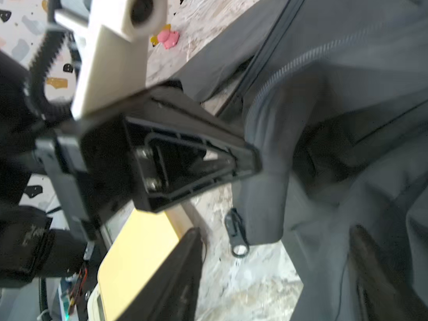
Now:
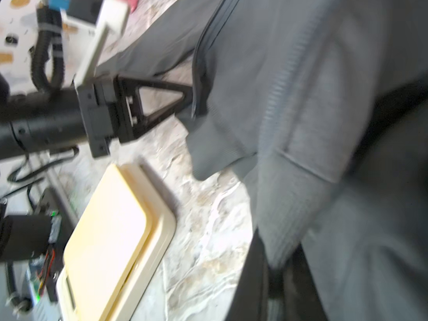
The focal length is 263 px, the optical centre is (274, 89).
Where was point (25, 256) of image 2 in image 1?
[60, 272]
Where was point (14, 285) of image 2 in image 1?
[46, 301]
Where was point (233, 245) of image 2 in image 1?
[262, 278]
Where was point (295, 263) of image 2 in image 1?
on the gripper
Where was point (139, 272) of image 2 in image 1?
hidden
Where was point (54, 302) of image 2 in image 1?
out of view
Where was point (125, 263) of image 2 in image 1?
hidden
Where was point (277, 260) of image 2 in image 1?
on the gripper
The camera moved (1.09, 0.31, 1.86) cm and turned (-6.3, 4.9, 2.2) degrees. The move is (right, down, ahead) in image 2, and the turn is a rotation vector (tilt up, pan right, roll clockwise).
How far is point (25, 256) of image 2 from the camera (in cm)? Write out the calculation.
Same point in image 1: (60, 272)
Lens distortion: small, but non-square pixels can throw off triangulation
Depth by eye ≈ 37.6 cm
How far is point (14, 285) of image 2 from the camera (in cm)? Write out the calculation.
Same point in image 1: (46, 301)
Lens distortion: small, but non-square pixels can throw off triangulation
Depth by eye ≈ 42.2 cm
